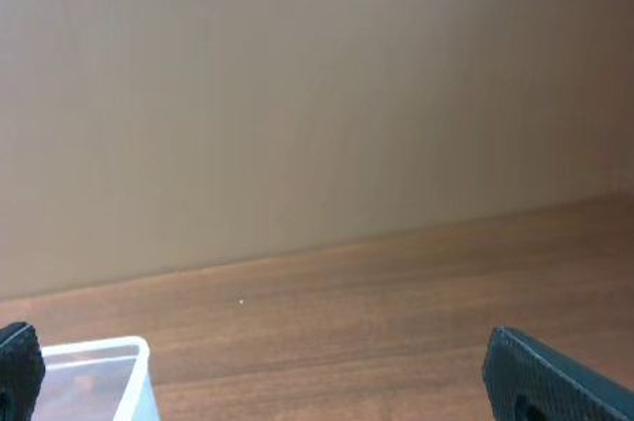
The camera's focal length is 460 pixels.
How far forward is the container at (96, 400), measured from the fingertips along where the gripper points?
0.194 metres in the pointing direction.

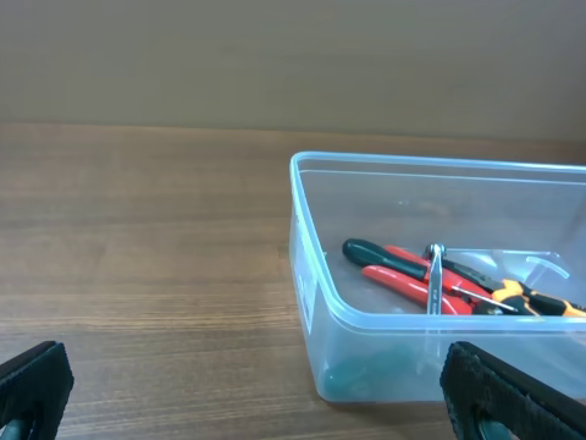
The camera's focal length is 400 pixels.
How far forward is the container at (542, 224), measured from the fingertips along where the gripper points?
0.280 metres in the pointing direction.

